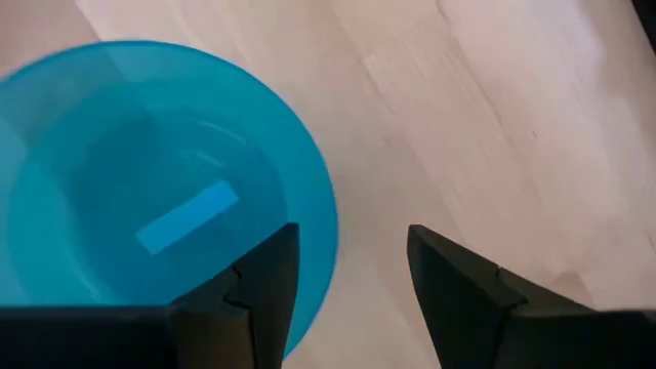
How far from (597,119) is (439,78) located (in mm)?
97

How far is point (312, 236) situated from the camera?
0.509ft

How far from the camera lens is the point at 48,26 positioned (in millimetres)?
133

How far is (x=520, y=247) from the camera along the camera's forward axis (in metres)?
0.178

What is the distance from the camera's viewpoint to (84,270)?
13.9cm

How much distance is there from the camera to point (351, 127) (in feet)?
0.516

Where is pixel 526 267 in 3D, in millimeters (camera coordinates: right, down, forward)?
(108, 45, 179)

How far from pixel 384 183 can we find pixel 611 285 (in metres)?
0.151

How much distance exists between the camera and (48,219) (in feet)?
0.445

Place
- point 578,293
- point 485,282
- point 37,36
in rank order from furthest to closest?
1. point 578,293
2. point 37,36
3. point 485,282

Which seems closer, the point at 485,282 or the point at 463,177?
the point at 485,282

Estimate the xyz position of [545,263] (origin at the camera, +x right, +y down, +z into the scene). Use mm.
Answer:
(121, 44, 181)

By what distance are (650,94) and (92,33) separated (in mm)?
285

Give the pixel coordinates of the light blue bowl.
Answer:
[154,185]

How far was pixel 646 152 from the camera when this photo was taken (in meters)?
0.189

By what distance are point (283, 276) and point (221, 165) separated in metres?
0.083

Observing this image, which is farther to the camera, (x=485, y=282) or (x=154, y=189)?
(x=154, y=189)

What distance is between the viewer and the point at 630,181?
0.189 metres
